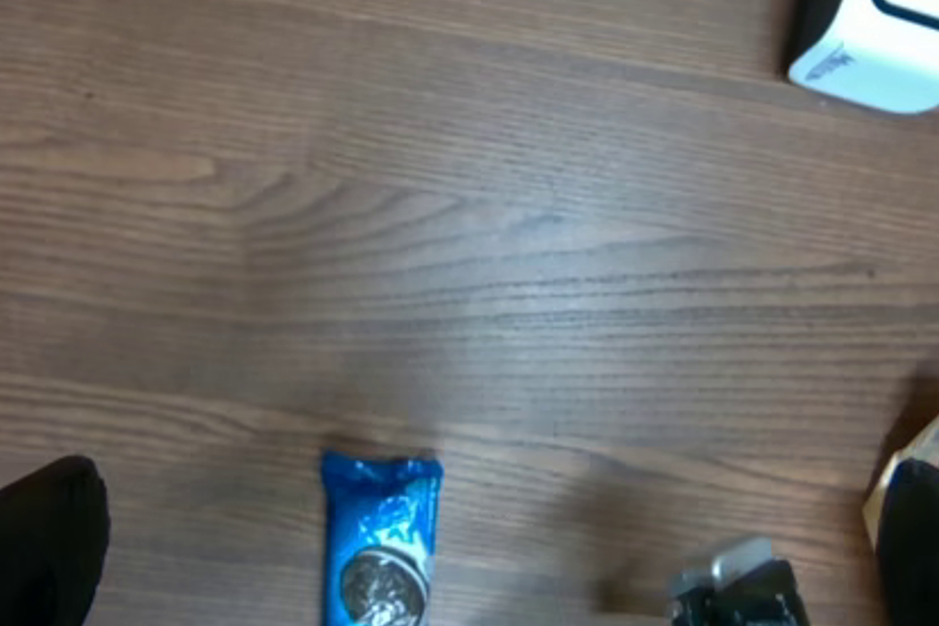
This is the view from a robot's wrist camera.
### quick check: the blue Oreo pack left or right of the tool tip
left

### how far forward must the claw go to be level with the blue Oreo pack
about 198 mm

